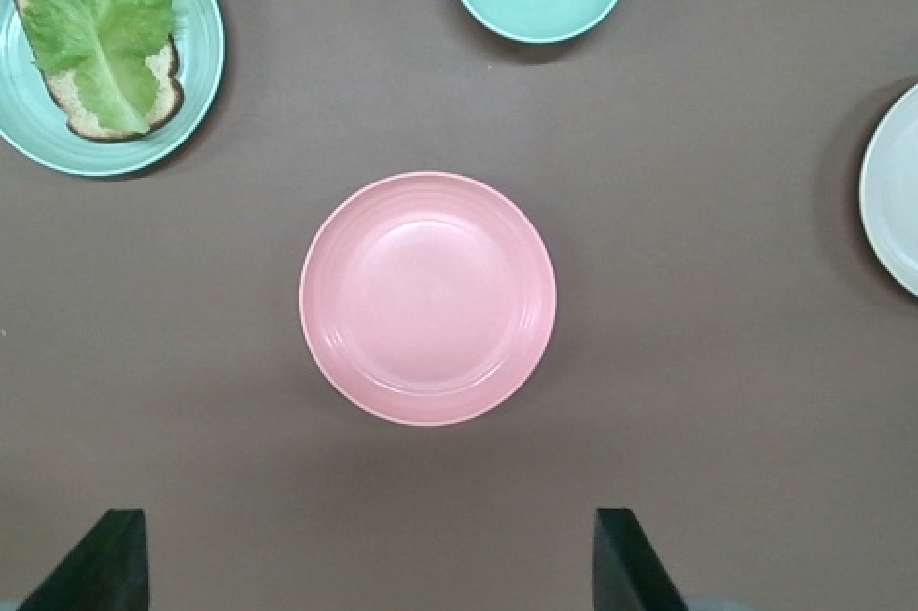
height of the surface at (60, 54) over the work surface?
2.8cm.
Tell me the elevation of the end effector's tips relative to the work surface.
44.1cm.
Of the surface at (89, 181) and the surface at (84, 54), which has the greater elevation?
The surface at (84, 54).
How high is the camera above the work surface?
60.2cm.
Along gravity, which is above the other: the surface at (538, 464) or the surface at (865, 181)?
The surface at (865, 181).
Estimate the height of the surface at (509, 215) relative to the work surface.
1.9cm.
